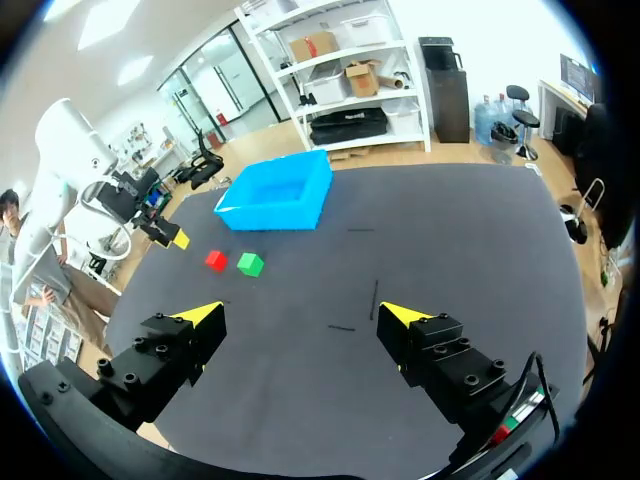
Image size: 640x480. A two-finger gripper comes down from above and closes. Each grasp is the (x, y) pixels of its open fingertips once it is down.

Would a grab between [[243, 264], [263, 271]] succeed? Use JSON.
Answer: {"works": true}

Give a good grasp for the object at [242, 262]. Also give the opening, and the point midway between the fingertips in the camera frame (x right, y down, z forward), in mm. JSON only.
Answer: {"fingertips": [[246, 282], [259, 253]], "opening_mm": 64, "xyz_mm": [-100, 63, 371]}

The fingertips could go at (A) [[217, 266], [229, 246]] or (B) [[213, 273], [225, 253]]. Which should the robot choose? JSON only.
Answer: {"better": "B", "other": "finger_hits_object"}

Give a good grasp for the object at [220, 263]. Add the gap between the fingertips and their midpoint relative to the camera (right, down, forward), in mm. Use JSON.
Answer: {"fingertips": [[210, 273], [227, 252]], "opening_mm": 58, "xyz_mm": [-188, 63, 418]}

